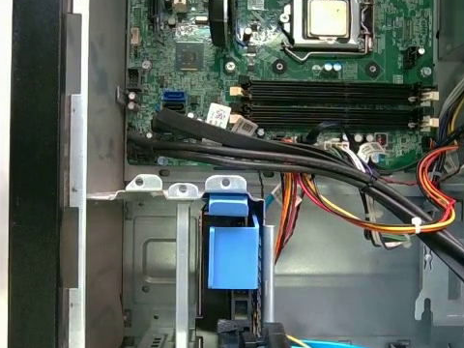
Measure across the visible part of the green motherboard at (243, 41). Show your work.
Physical span ≈ 24.4 cm
Opposite edges: (128, 41), (432, 41)
Span in pixels = 432 - 128 = 304 px
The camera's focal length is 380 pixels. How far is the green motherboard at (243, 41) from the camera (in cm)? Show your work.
Distance = focal length × physical span / span in pixels = 380 × 24.4 / 304 = 30.5 cm
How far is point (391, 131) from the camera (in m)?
0.306
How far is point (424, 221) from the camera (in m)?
0.227
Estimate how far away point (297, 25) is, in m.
0.298
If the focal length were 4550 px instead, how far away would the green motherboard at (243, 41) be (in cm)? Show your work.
Distance = focal length × physical span / span in pixels = 4550 × 24.4 / 304 = 365.2 cm
